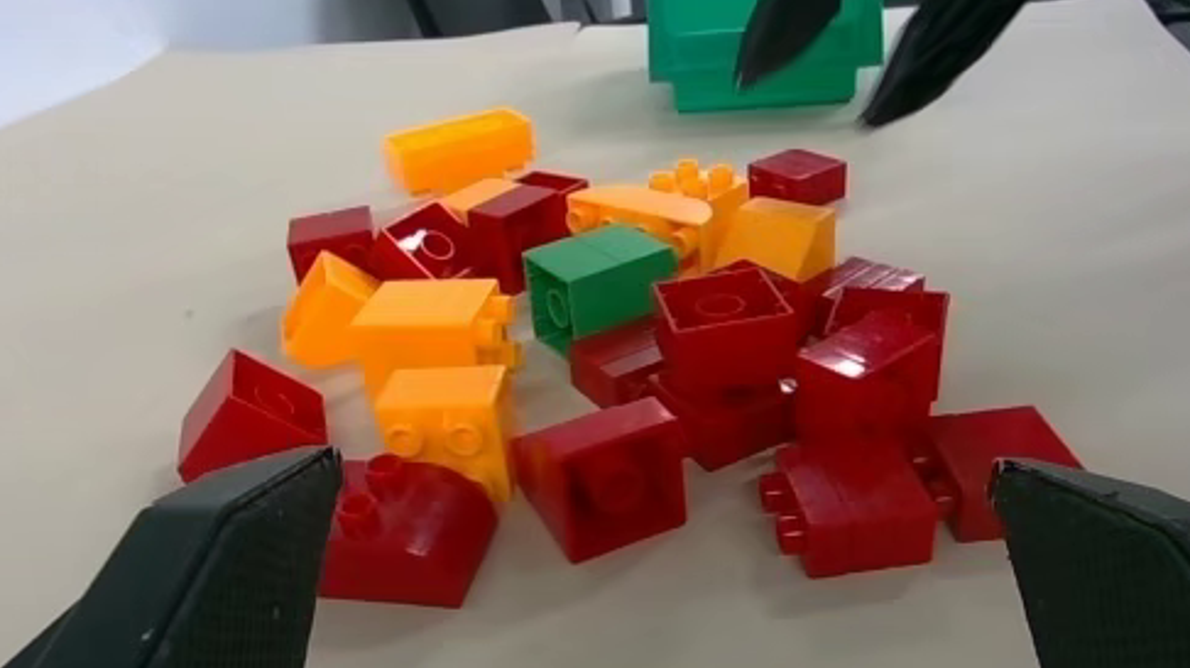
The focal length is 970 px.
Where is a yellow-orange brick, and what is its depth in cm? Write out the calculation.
Pixel: (444, 417)
Endpoints: (382, 439), (511, 432)
Size in the image = sqrt((511 - 382)^2 + (439 - 432)^2) = 129 px
Physical size ≈ 3.1 cm
Distance from the camera = focal length * physical size / size in the image = 970 * 3.1 / 129 = 23.3 cm
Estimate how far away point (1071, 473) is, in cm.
9.5
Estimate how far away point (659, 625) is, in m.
0.205
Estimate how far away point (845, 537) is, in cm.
20.6
